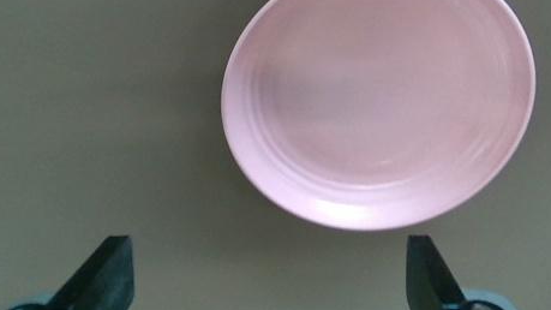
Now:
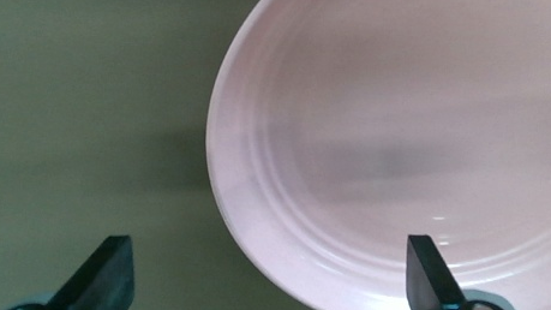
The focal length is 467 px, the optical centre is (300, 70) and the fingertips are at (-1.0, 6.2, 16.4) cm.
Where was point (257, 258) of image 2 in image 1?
[246, 167]
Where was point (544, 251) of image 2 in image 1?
[434, 176]
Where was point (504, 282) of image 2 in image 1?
[409, 197]
